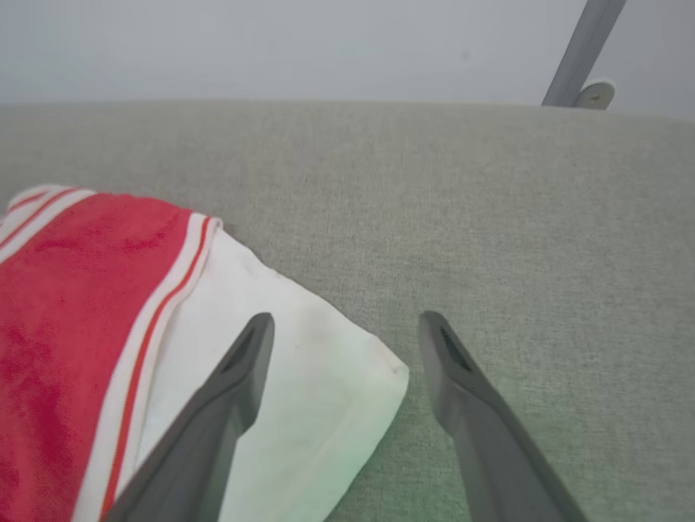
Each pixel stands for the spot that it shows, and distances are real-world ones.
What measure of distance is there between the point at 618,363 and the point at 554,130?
6.78 inches

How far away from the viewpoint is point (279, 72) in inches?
16.31

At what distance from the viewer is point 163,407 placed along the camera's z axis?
150 mm

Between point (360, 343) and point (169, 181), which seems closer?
point (360, 343)

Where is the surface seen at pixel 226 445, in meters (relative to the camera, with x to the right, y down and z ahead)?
(-0.024, 0.037, 0.070)

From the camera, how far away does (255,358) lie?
0.084 metres

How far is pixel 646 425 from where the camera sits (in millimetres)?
146

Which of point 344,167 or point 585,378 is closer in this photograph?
point 585,378

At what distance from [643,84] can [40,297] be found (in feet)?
2.032

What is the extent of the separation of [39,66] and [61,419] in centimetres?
48.4

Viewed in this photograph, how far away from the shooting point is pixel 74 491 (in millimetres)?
130

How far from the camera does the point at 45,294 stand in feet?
0.557

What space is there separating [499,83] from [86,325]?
457 millimetres

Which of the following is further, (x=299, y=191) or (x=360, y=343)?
(x=299, y=191)

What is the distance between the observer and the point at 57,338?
0.160 metres

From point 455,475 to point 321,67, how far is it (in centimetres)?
41.4

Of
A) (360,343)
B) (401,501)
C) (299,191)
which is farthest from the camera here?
(299,191)

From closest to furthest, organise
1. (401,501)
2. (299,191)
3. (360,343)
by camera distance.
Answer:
(401,501)
(360,343)
(299,191)

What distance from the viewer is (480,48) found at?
38.2 centimetres

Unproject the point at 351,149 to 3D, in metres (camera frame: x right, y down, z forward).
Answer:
(0.002, -0.076, 0.244)

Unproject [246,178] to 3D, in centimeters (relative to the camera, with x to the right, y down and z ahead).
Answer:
(-6.6, -5.3, 22.9)

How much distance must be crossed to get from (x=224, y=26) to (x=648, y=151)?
403 mm

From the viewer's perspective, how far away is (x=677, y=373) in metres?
0.158
